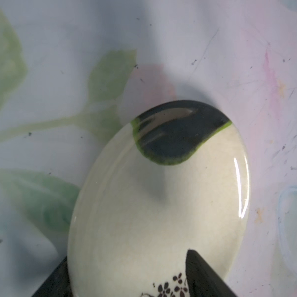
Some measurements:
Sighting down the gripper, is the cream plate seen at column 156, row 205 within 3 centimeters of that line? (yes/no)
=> yes
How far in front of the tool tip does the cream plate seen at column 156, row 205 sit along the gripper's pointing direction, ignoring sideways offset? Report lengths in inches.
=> 1.1 inches
